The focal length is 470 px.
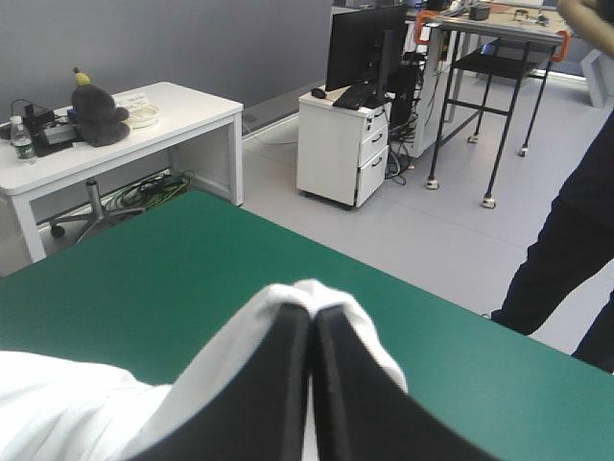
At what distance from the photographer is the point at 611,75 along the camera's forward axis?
14.793 feet

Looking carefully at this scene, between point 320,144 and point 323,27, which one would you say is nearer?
point 320,144

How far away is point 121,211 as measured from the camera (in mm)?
2427

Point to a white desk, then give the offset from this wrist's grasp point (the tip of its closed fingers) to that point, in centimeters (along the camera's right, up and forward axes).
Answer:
(181, 106), offset (-61.1, 53.4, 221.1)

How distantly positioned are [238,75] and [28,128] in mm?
1835

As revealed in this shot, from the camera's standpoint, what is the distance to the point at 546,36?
100.95 inches

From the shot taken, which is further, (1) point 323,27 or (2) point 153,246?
(1) point 323,27

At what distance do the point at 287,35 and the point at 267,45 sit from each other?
0.254 m

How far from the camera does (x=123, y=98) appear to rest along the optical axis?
7.324 ft

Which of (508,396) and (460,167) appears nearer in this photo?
(508,396)

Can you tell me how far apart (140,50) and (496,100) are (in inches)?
122.63

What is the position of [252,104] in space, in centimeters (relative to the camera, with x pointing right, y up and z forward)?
(-40.3, 78.8, 358.5)

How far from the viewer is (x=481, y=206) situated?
9.338 ft

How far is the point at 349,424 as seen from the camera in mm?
68

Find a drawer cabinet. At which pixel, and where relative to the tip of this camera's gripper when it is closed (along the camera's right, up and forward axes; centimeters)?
(341, 143), offset (18.3, 37.5, 238.1)

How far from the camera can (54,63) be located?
87.09 inches

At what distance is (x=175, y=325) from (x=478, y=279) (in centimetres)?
176.1

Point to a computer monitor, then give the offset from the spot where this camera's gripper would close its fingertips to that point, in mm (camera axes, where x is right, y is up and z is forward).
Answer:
(365, 43), offset (310, 904, 2398)

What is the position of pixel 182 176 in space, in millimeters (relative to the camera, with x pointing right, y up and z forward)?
(-741, 194, 2851)

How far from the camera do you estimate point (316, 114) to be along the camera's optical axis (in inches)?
98.09
